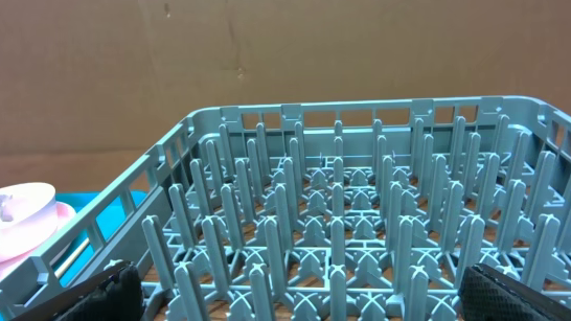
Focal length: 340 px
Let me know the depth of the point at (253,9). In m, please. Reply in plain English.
The camera is separated from the point at (253,9) by 0.533 m.
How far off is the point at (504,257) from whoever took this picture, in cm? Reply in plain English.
The point at (504,257) appears at a camera distance of 30.1 cm.
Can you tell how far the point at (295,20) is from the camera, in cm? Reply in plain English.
The range from the camera to the point at (295,20) is 53.3 cm.
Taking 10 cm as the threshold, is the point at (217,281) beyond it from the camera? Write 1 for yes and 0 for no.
1
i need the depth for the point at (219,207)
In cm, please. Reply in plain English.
The range from the camera to the point at (219,207) is 44.9 cm.
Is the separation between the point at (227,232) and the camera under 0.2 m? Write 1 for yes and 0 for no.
0
